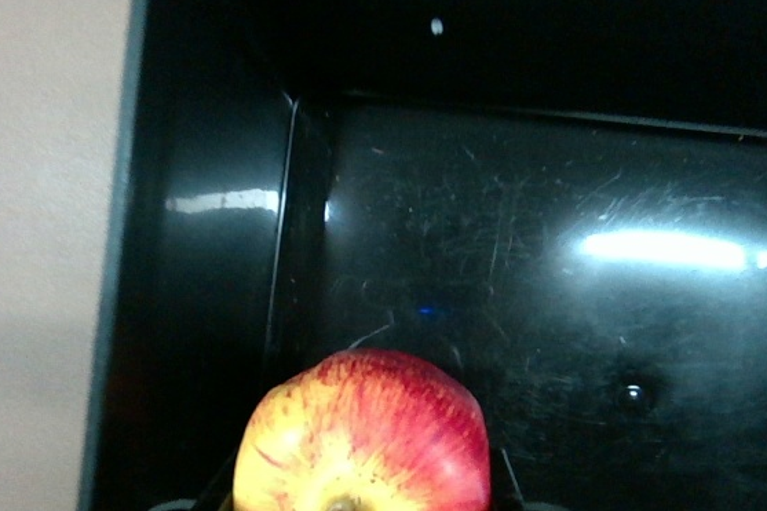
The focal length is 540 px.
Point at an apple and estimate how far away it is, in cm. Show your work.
Pixel: (364, 471)
Opposite edges: (233, 486), (489, 486)
Apparent span = 489 - 233 = 256 px
Real span: about 6.0 cm
Distance = focal length * real span / apparent span = 540 * 6.0 / 256 = 12.7 cm
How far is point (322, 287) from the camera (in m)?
0.22
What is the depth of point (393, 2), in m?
0.15
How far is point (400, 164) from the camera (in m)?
0.22
